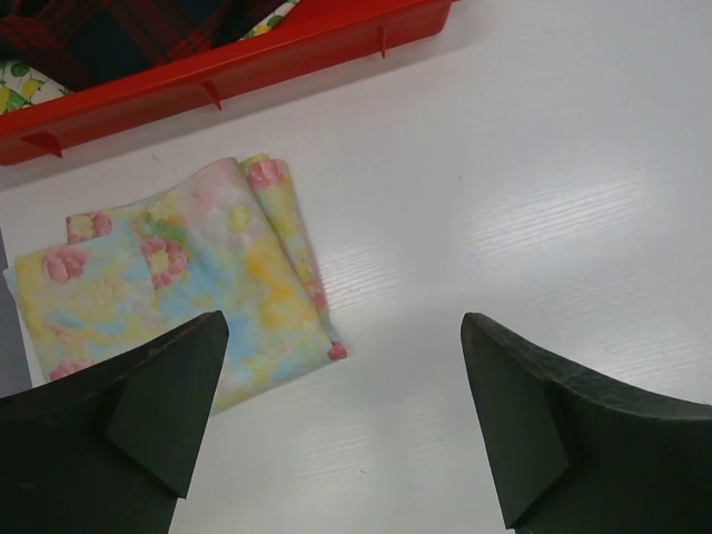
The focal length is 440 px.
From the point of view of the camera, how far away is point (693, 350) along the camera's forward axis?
1.113 ft

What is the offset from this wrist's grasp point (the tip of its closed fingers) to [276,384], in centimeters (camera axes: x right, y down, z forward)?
(-5.9, 7.0, 18.9)

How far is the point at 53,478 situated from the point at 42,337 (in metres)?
0.349

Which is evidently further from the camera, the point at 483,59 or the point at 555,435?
the point at 483,59

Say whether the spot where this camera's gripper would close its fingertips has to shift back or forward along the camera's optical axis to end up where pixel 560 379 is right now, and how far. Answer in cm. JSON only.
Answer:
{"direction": "back", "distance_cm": 6.3}

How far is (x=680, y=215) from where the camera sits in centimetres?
34.7

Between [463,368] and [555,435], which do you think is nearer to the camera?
[555,435]

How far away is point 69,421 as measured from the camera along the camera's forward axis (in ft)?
0.233

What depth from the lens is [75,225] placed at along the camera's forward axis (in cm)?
36.2

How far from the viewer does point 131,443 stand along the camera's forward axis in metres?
0.090

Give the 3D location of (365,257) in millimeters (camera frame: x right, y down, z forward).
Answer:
(5, -13, 359)

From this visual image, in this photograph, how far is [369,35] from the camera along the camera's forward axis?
1.116 feet

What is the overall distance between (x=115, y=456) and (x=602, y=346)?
355 mm

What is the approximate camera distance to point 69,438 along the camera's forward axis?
0.234ft

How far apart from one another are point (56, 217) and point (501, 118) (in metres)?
0.390

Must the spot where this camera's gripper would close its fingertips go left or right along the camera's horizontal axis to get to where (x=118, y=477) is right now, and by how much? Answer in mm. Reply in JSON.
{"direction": "left", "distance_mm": 42}

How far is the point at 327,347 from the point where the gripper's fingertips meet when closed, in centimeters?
18.9

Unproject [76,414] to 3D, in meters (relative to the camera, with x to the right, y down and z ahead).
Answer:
(-0.048, 0.024, 0.073)

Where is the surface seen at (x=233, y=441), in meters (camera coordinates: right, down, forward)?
(-0.103, 0.137, 0.354)

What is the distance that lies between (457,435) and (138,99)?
356 millimetres

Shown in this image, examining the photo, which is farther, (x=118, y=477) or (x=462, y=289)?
(x=462, y=289)

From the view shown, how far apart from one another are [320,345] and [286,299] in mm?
43

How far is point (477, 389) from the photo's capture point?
0.135 meters

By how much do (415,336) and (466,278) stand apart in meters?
0.063

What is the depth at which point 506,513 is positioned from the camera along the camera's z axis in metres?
0.109
